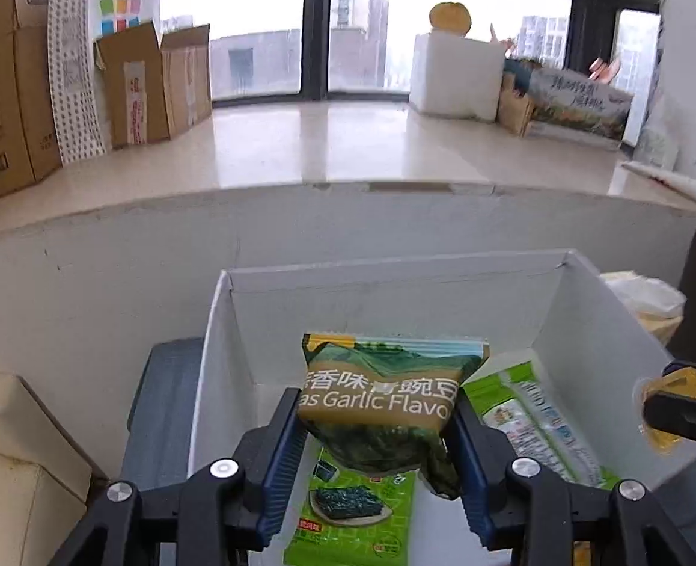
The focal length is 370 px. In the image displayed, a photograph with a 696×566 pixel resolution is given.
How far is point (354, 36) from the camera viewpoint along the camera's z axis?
73.6 cm

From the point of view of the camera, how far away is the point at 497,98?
64.5 centimetres

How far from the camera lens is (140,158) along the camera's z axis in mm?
464

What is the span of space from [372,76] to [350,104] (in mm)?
131

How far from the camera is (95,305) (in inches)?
15.30

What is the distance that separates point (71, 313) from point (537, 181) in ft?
2.030

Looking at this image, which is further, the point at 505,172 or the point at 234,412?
the point at 505,172

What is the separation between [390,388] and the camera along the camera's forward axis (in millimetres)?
103

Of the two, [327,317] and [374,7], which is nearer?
[327,317]

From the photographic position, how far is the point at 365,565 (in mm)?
178

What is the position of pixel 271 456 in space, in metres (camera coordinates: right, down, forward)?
(-0.020, 0.044, 0.085)

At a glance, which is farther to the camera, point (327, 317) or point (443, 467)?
point (327, 317)

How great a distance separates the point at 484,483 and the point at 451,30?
79.7cm

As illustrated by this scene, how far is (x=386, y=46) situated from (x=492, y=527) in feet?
3.073

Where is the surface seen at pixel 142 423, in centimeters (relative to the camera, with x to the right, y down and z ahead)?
(-18.6, 12.1, 27.6)

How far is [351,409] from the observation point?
0.099 meters

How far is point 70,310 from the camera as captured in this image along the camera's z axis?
0.387m

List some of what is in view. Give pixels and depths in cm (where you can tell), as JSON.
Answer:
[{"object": "green-and-white packet", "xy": [532, 420], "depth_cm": 25.7}, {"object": "white foam box", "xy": [457, 74], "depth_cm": 62.0}, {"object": "open white box", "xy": [399, 276], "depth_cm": 26.7}, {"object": "brown-and-green garlic pea packet", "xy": [382, 396], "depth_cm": 10.1}, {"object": "wide stone window ledge", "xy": [322, 150]}, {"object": "green seaweed packet", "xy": [352, 516], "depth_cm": 20.4}]
